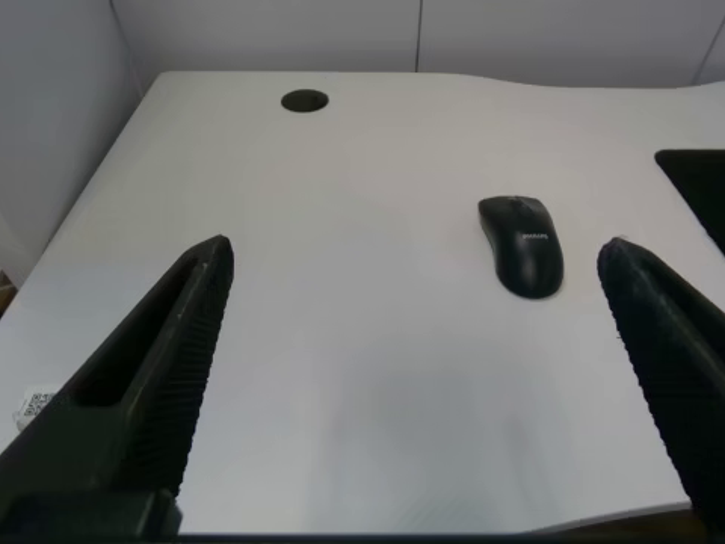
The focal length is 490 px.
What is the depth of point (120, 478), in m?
0.068
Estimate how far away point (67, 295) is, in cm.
38.1
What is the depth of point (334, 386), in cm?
33.3
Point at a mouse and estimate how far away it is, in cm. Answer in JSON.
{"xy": [515, 218], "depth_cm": 41.0}
